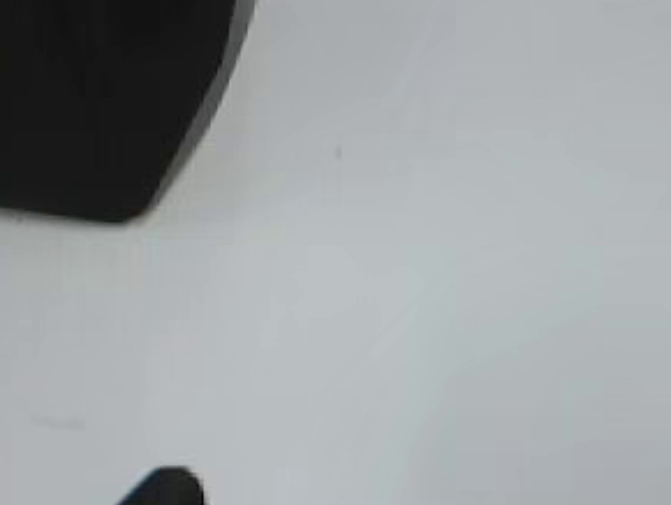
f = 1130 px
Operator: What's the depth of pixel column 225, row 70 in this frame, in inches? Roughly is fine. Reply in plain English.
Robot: Relative to the camera, pixel column 225, row 70 sits at a depth of 19 in.
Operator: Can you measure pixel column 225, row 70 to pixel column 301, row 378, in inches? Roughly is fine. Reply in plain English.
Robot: Straight-line distance, pixel column 225, row 70 to pixel column 301, row 378: 6 in.
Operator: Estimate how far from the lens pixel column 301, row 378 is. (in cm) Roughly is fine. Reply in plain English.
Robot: The camera sees pixel column 301, row 378 at a depth of 38 cm.
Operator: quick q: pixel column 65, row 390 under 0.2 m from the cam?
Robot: No.
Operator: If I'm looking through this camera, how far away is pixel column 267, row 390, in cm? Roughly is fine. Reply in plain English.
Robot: The depth of pixel column 267, row 390 is 38 cm.
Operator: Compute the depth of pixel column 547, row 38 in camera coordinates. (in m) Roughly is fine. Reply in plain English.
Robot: Seen from the camera, pixel column 547, row 38 lies at a depth of 0.48 m.
